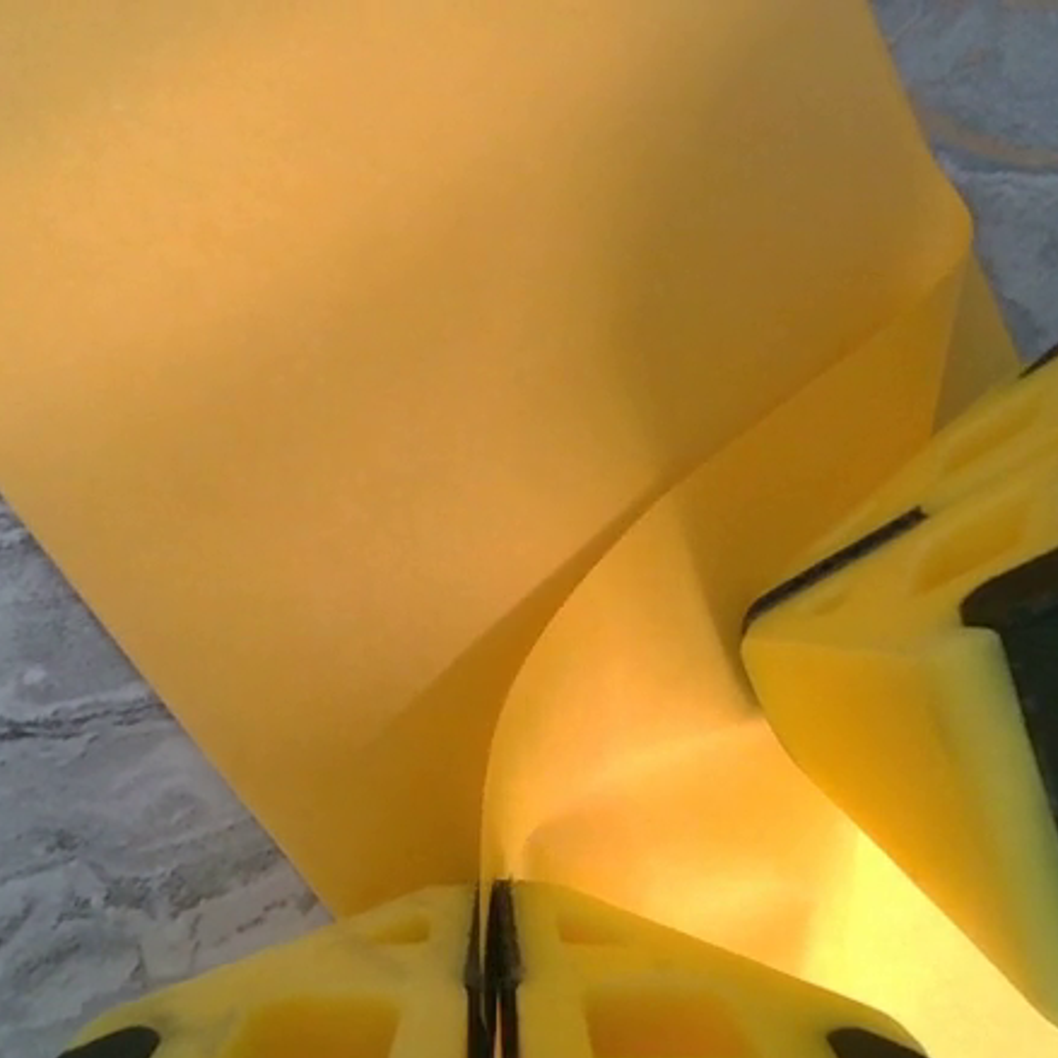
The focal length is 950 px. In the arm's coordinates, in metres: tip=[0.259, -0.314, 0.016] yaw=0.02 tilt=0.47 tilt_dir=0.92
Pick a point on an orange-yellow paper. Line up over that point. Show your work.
Orange-yellow paper: at (331, 314)
Spot straight below the gripper: (488, 929)
Gap right in the image ~ -0.015 m
Gap up in the image ~ 0.059 m
Image right, in the arm's axes = (cos(yaw), sin(yaw)) = (cos(0.02), sin(0.02)) = (1.000, 0.020)
Image up, in the arm's axes = (-sin(yaw), cos(yaw)) = (-0.020, 1.000)
Move = gap right * image right + gap up * image up = -0.015 * (1.000, 0.020) + 0.059 * (-0.020, 1.000) = (-0.016, 0.059) m
New position = tip + move = (0.259, -0.314) + (-0.016, 0.059) = (0.243, -0.255) m
Length of the move = sqrt((-0.016)**2 + 0.059**2) = 0.061 m
Already lined up (within 0.02 m)? 0.061 >= 0.02, so no
